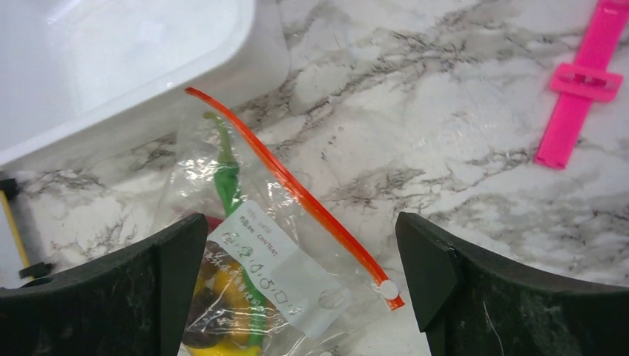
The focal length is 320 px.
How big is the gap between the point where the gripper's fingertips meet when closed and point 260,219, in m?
0.13

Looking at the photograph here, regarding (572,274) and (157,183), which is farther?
(157,183)

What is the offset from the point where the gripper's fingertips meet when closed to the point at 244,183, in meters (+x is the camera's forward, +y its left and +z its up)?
(0.142, 0.059, 0.015)

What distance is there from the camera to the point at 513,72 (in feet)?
1.02

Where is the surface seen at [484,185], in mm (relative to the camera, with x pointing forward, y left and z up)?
(315, -165, -5)

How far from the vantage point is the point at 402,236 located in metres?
0.14

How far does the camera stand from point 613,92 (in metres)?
0.28

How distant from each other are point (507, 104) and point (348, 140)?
0.526ft

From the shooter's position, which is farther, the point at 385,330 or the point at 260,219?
the point at 385,330

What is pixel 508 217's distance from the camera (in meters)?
0.31

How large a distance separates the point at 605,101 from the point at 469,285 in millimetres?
306

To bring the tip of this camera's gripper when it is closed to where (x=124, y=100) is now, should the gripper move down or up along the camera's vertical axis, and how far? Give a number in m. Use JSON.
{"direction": "up", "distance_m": 0.085}

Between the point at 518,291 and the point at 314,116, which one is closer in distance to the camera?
the point at 518,291

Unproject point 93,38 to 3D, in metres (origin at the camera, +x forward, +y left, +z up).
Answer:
(0.476, 0.334, 0.213)

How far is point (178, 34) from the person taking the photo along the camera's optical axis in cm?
42.9

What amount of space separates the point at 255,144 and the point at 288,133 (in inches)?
4.49

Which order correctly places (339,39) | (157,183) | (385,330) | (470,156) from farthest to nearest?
1. (157,183)
2. (339,39)
3. (385,330)
4. (470,156)

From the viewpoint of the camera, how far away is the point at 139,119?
32.6cm

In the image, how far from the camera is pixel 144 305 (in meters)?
0.09

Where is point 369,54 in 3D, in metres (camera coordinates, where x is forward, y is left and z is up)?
(0.353, -0.057, 0.139)

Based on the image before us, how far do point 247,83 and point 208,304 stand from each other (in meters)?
0.22

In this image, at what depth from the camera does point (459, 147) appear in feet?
1.06

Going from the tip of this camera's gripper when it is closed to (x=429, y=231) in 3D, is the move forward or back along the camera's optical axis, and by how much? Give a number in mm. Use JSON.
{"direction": "back", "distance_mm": 32}

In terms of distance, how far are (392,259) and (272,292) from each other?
13.9 cm

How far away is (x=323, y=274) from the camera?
0.27m

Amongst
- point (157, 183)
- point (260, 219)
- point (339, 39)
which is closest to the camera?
point (260, 219)

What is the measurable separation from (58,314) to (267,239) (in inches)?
8.31
